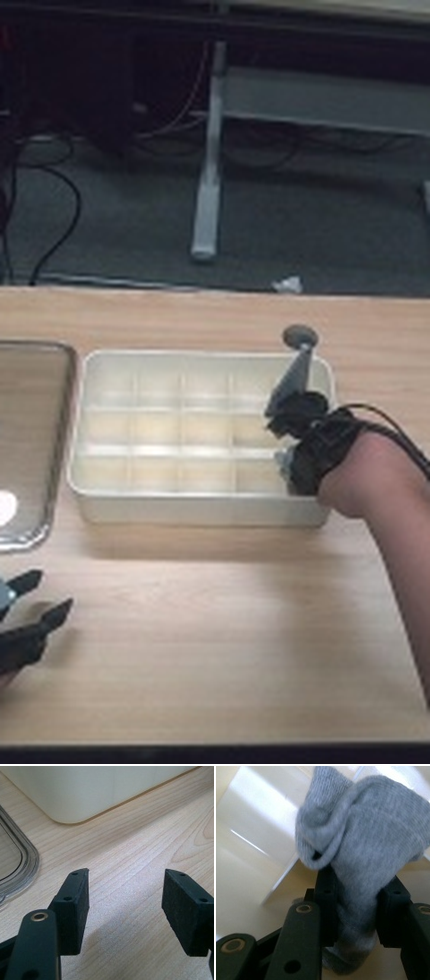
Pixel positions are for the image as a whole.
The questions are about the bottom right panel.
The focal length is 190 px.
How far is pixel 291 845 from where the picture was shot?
134mm

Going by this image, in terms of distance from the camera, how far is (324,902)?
7.5 cm

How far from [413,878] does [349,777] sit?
0.245ft

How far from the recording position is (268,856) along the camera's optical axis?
0.14 metres

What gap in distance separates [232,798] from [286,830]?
0.04 metres

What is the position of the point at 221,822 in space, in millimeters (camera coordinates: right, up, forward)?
(-65, 32, 129)

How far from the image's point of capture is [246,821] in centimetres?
12.9

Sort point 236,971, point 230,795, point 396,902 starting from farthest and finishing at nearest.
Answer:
1. point 230,795
2. point 396,902
3. point 236,971

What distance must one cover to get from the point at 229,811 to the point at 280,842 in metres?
0.04

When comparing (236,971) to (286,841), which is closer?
(236,971)

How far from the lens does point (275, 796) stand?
0.12m

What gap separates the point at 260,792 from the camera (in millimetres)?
124

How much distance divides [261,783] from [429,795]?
0.11 metres

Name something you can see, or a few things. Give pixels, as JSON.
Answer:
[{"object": "grey sock", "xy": [362, 855]}]

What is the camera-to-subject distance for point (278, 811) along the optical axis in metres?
0.13

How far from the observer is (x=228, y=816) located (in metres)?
0.13

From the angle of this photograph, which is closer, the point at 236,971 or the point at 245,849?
the point at 236,971

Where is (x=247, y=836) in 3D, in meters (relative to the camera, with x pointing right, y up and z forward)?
(-0.049, 0.024, 0.132)
